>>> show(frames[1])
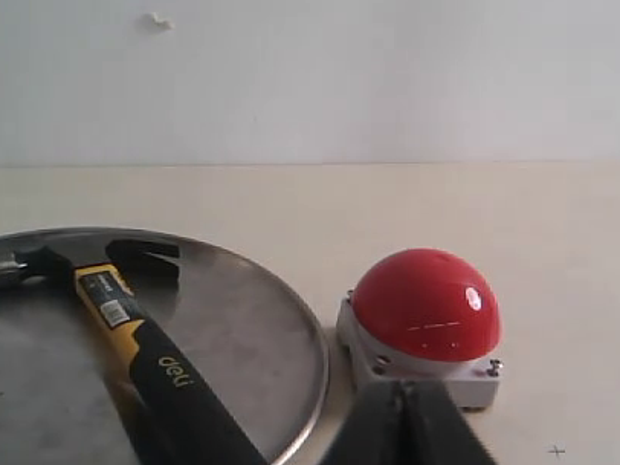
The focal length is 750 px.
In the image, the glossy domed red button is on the right.
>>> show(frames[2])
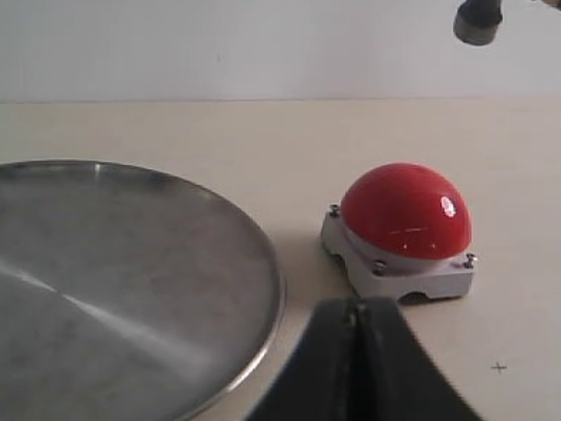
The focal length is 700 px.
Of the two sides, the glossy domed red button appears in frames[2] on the right.
